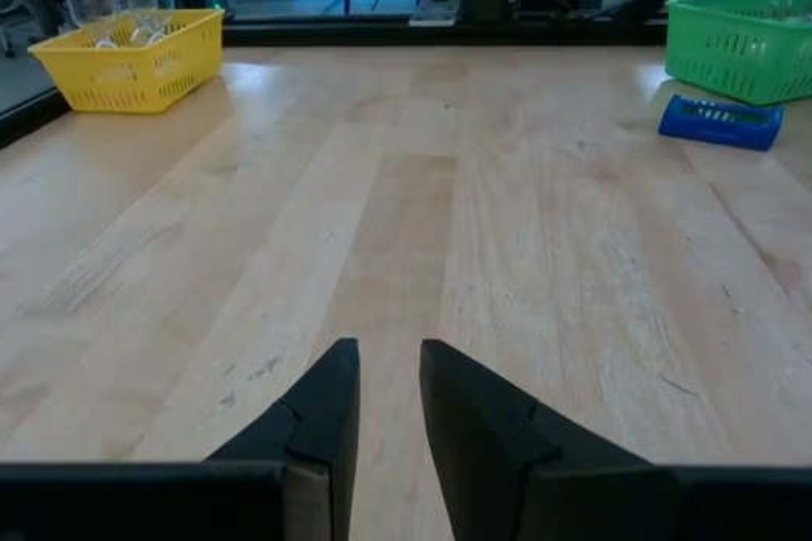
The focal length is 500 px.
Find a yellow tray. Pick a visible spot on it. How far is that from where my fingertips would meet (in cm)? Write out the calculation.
Where the fingertips would meet: at (386, 356), depth ≈ 11.0 cm
Yellow tray: at (125, 79), depth ≈ 40.7 cm
Ahead = object depth - fingertip depth = 40.7 - 11.0 = 29.7 cm
Right of the fingertips ≈ -18.6 cm
Down from the fingertips ≈ -17.5 cm
Straight-line distance = √(ahead² + right² + down²) = √(29.7² + (-18.6)² + (-17.5)²) = 39.2 cm
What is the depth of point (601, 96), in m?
0.397
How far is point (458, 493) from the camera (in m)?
0.081
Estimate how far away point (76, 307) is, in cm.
22.7
